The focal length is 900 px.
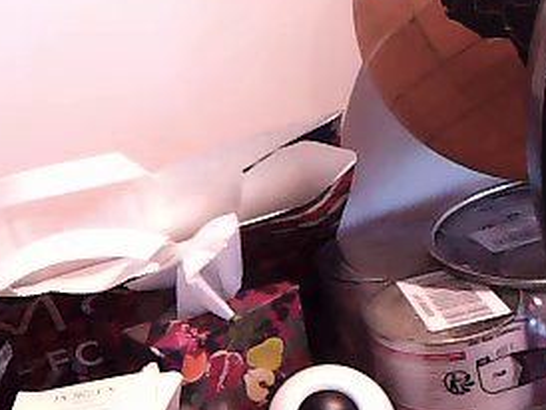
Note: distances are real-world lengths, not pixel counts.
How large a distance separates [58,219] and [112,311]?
0.249 feet

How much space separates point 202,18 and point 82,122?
0.401ft

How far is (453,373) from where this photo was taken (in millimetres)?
570

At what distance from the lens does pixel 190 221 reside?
2.021ft

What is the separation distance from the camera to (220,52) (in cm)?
70.4

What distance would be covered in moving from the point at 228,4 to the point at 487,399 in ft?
1.11

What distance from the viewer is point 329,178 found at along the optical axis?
0.60 m

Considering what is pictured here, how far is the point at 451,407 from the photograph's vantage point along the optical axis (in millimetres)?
578

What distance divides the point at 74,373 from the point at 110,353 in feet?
0.09

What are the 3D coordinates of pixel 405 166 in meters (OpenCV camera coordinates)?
(0.103, -0.031, 0.731)

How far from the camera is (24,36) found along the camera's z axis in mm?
663

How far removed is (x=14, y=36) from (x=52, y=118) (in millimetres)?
69

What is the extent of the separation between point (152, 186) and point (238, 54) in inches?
6.15

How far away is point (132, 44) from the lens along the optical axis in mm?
685

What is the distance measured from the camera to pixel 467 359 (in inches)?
22.26

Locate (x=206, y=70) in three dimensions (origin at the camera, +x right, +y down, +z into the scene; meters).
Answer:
(-0.052, -0.105, 0.706)

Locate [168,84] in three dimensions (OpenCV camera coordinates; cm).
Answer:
(-8.2, -9.5, 70.3)

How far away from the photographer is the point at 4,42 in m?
0.66
